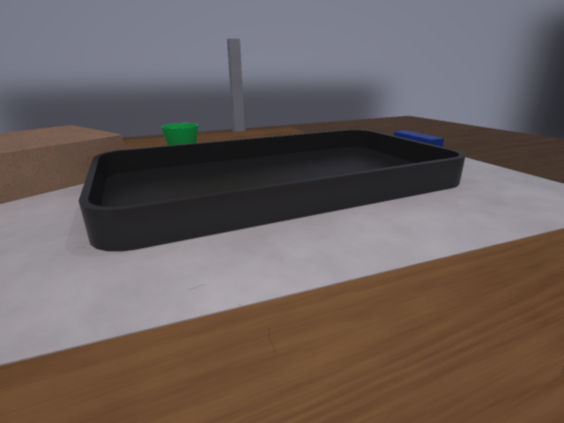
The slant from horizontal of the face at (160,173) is 0 deg.
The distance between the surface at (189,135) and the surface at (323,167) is 21.4 centimetres.
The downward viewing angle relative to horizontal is 23 deg.
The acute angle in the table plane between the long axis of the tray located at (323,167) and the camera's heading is 66 deg.
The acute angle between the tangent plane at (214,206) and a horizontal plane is 90 deg.
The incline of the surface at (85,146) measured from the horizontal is 90 deg.
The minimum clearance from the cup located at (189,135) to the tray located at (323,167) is 7.8 centimetres.
